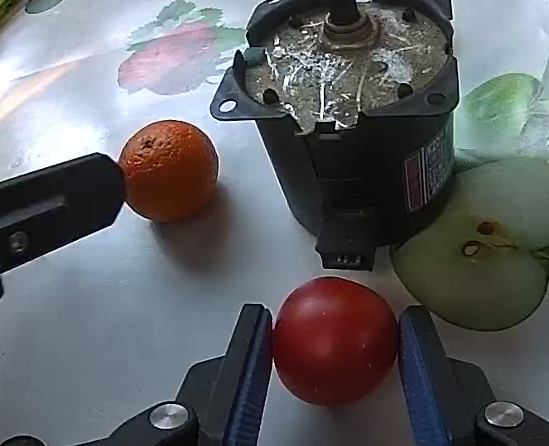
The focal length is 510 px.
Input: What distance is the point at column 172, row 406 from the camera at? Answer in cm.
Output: 8 centimetres
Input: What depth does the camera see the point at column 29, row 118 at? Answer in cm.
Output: 25 centimetres
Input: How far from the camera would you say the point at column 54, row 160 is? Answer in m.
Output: 0.23 metres
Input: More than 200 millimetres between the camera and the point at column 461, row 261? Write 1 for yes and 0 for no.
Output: 0
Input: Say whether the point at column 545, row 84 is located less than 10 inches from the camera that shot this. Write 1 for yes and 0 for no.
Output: 1
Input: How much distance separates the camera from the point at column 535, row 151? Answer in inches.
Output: 6 inches
